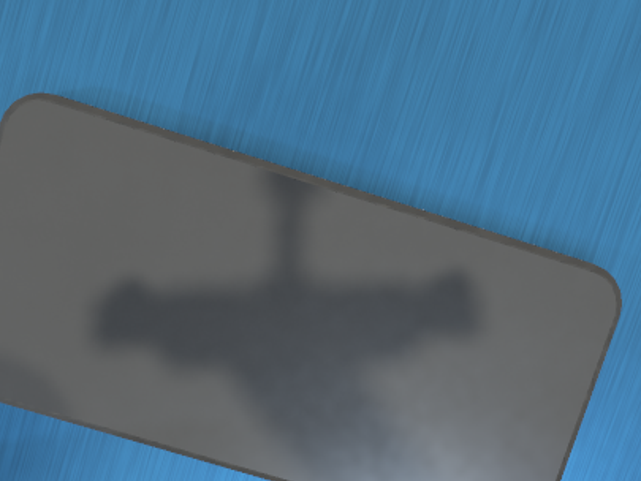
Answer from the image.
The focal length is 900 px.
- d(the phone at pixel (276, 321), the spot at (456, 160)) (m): 0.059
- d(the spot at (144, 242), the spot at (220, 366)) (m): 0.035
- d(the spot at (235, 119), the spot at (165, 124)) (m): 0.017
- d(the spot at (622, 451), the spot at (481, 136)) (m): 0.089
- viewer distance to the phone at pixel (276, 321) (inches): 8.5
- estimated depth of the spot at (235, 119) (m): 0.219
